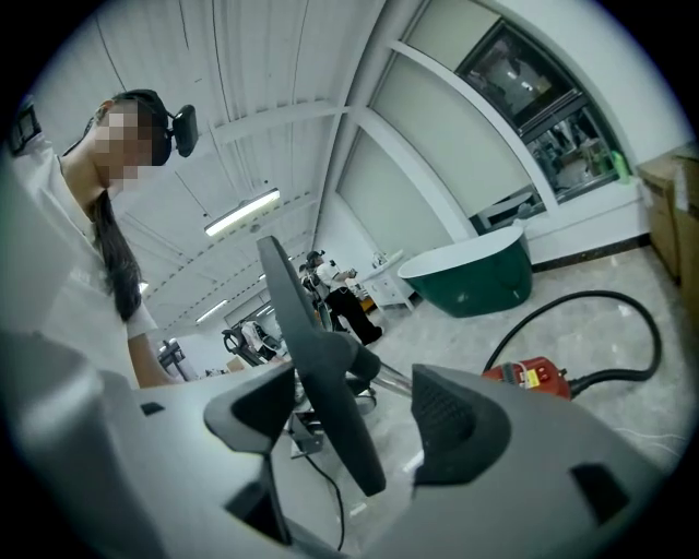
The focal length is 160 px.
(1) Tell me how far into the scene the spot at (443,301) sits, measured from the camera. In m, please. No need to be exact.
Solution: About 1.40 meters from the camera.
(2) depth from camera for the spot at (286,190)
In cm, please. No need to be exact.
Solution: 259 centimeters or so.
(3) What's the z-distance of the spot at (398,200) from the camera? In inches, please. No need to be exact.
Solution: Around 82 inches.
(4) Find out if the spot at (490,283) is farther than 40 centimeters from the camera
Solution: Yep.
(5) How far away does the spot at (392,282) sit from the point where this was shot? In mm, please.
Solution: It's 2275 millimeters away.
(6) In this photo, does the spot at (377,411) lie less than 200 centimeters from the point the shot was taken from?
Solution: Yep.
